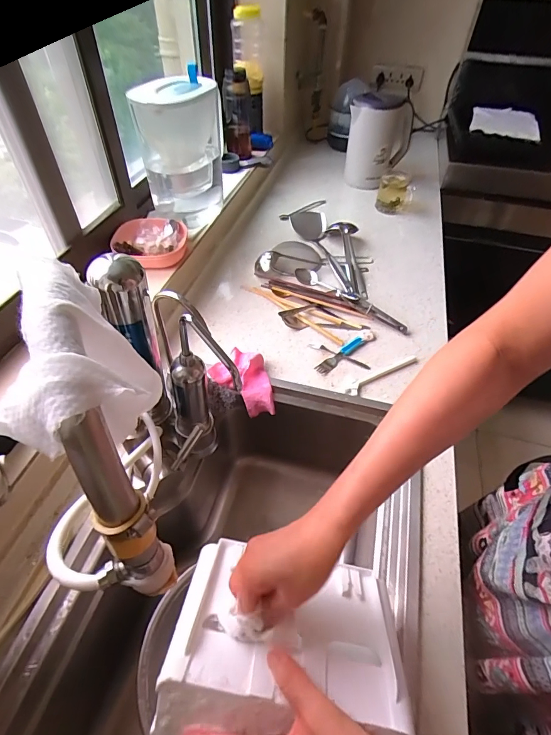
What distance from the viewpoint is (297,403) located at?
0.67m

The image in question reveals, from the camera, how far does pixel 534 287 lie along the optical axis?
0.31m

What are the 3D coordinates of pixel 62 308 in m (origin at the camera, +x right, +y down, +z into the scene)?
(-0.124, -0.035, 0.223)

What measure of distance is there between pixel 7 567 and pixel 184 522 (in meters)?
0.31

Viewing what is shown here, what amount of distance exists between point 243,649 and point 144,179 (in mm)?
868

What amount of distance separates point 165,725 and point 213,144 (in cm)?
96.0

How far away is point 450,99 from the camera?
145.3cm

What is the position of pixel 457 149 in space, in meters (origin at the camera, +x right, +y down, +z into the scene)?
(0.577, -0.693, 1.217)

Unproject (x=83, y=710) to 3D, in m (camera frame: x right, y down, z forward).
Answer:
(-0.356, 0.636, 0.711)

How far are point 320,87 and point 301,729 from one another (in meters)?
1.65

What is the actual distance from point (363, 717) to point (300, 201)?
4.135 feet

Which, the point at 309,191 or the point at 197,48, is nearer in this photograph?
the point at 197,48

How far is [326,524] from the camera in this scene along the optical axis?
1.049ft

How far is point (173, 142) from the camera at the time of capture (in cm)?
77.9

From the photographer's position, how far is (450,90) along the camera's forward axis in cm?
146.3

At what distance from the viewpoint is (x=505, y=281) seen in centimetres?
143.0

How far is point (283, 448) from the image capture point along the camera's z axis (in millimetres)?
764

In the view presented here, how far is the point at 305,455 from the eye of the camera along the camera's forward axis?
0.77 meters

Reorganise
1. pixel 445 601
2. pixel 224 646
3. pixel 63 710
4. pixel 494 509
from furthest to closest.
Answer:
1. pixel 63 710
2. pixel 494 509
3. pixel 445 601
4. pixel 224 646

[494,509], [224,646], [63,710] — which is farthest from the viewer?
[63,710]

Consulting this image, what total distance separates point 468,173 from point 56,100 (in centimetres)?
113.7

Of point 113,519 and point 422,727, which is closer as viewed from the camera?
point 113,519

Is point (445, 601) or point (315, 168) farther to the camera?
point (315, 168)
